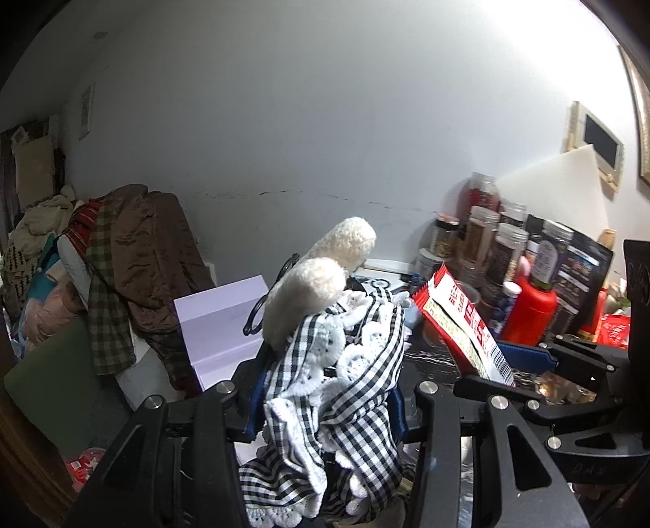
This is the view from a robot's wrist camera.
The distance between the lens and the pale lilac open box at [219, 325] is 40.7 centimetres.
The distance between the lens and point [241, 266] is 80.1 centimetres.
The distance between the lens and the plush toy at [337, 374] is 6.9 centimetres.
